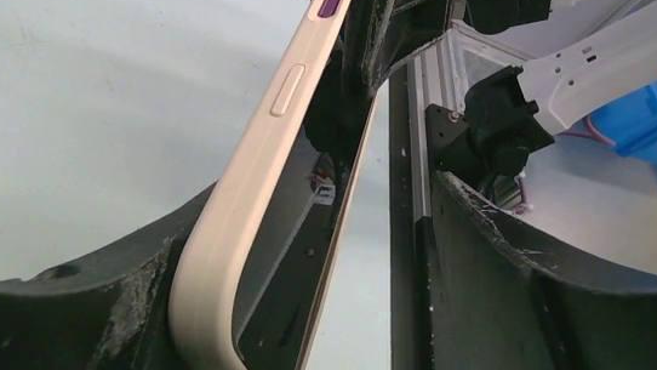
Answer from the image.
[INFO] the pale phone case located at (213, 256) sideways correction (cm; count right as positive): -2.1
[INFO] estimated depth of the pale phone case located at (213, 256) (cm): 8.2
